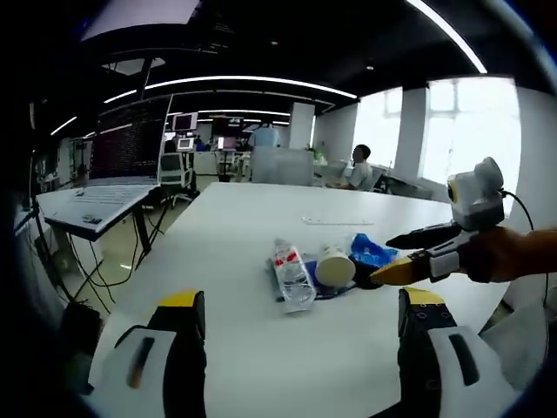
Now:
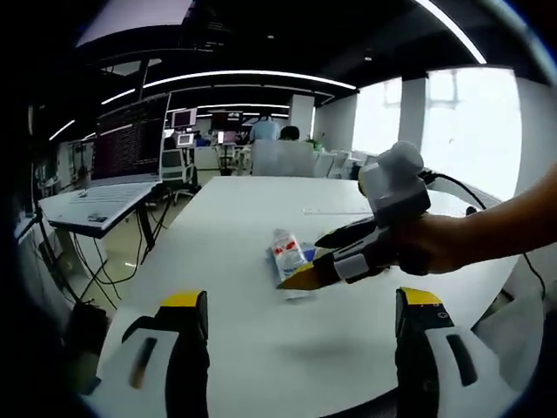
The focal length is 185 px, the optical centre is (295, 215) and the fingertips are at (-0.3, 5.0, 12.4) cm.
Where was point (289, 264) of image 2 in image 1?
[290, 277]
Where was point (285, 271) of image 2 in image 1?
[285, 283]
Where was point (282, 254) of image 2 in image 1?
[282, 266]
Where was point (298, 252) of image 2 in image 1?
[300, 264]
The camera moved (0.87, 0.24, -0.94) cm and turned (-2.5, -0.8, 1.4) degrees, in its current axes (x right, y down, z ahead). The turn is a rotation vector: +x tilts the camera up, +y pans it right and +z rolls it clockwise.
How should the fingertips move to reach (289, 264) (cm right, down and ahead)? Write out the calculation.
Same point in image 1: (290, 277)
Lens distortion: small
Corrected for the turn = (290, 277) rotated by (2.5, 0.8, -1.4) degrees = (294, 268)
Disparity in x = 294 - 289 = 5 px, too small to triangulate
Depth: about 32.5 cm
Right of the camera: about -1.2 cm
Down from the camera: about 9.0 cm
From the fingertips = (right, down, depth) - fingertips = (-1.2, 9.0, 32.5) - (-0.3, 5.0, 12.4) = (-0.9, 4.0, 20.1) cm
Between the fingers? no
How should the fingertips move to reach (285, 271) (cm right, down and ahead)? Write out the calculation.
Same point in image 1: (285, 283)
Lens distortion: small
Corrected for the turn = (285, 283) rotated by (2.5, 0.8, -1.4) degrees = (289, 274)
Disparity in x = 289 - 285 = 4 px, too small to triangulate
Depth: about 32.3 cm
Right of the camera: about -2.0 cm
Down from the camera: about 10.1 cm
From the fingertips = (right, down, depth) - fingertips = (-2.0, 10.1, 32.3) - (-0.3, 5.0, 12.4) = (-1.7, 5.1, 19.9) cm
Between the fingers? no
